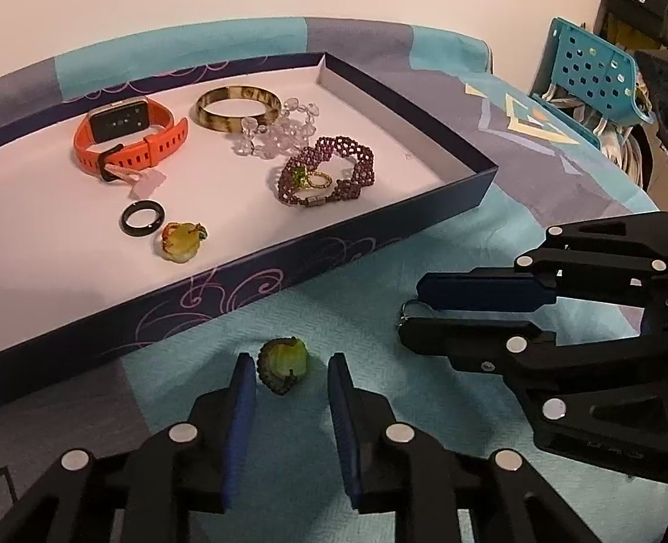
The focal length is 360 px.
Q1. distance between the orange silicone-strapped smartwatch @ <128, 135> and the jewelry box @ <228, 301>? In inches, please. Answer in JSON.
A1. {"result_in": 6}

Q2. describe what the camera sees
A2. Black gripper jaws over a teal and grey patterned cloth, next to a shallow dark-rimmed tray holding a smartwatch, bracelets and other small jewelry.

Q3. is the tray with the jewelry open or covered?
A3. open

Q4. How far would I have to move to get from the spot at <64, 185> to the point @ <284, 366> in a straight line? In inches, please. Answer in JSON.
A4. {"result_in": 7}

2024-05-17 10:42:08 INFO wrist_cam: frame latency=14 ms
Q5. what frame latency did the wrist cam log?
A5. 14 ms

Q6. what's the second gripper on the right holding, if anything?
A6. a small thin ring, at its jaw tips

